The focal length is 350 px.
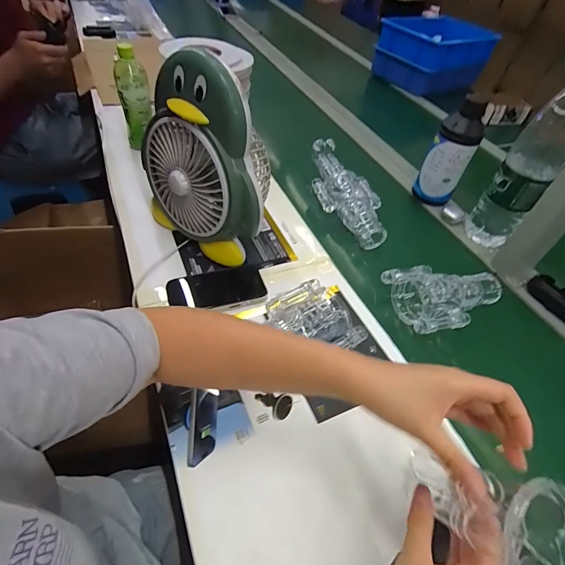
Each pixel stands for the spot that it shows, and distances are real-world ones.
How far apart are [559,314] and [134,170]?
949 mm

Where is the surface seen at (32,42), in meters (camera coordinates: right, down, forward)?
(-0.663, -0.638, 0.938)

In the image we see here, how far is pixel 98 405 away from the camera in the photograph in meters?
0.307

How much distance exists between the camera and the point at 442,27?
1358 millimetres

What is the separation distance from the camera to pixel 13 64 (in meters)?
0.973

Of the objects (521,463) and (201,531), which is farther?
(201,531)

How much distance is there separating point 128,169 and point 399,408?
84.0 centimetres

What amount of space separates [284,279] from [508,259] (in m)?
0.420

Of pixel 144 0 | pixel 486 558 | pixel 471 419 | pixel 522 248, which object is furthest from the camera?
pixel 144 0

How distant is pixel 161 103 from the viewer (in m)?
0.516

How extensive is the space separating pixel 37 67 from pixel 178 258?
2.743ft

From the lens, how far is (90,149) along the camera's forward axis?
1.180 m

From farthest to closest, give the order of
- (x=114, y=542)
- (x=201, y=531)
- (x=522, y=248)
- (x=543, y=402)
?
(x=543, y=402) > (x=522, y=248) > (x=114, y=542) > (x=201, y=531)

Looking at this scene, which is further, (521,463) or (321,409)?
(321,409)

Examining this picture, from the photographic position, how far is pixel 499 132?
118.7cm

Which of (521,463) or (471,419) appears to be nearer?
(521,463)

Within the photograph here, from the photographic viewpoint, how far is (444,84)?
4.361 feet

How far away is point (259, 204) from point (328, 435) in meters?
0.346

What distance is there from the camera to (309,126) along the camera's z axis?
1155 millimetres

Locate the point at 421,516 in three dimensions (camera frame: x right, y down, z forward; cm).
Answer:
(11.5, 19.4, 29.3)

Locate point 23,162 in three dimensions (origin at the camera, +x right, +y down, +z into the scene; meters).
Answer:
(-0.855, -0.397, 1.165)

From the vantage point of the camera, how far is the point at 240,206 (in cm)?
55.5

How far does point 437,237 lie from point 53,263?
94.4cm
